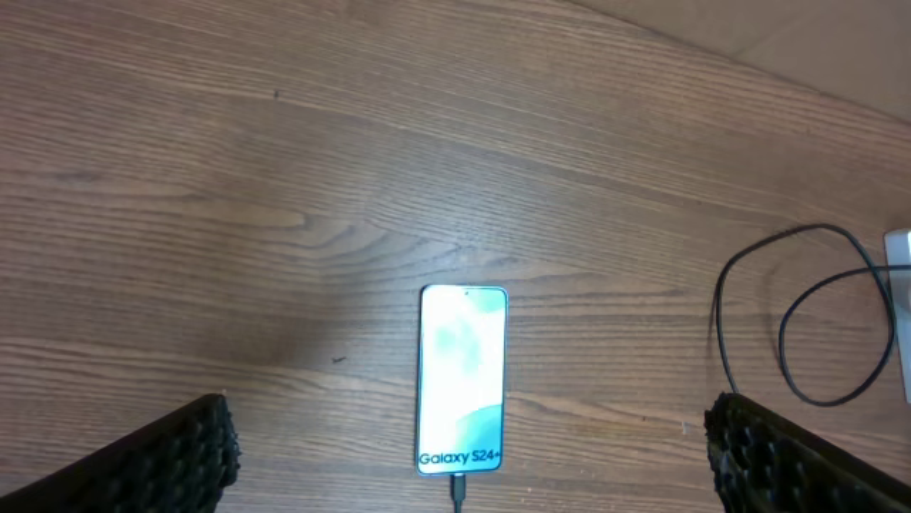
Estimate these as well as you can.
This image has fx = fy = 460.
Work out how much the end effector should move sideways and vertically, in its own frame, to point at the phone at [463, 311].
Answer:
0.6 centimeters to the right and 14.2 centimeters down
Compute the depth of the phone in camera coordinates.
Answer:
39.2 centimeters
